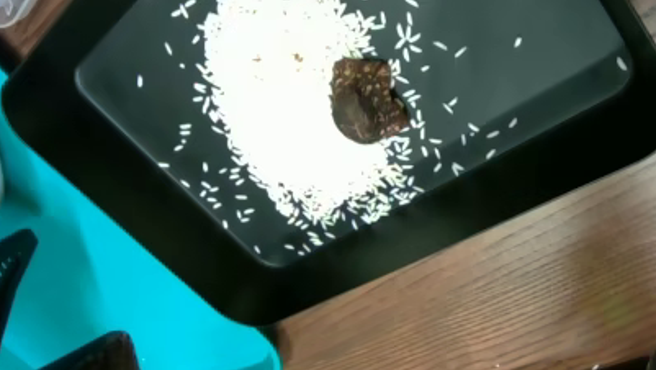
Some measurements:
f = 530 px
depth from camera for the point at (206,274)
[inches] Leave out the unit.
13.1
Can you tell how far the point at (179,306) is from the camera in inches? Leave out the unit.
16.2
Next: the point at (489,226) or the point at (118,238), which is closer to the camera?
point at (489,226)
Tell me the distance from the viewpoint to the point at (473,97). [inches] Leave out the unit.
9.5
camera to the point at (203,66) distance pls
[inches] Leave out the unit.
11.0
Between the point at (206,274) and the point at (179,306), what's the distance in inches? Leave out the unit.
3.7
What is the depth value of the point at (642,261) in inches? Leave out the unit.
10.6
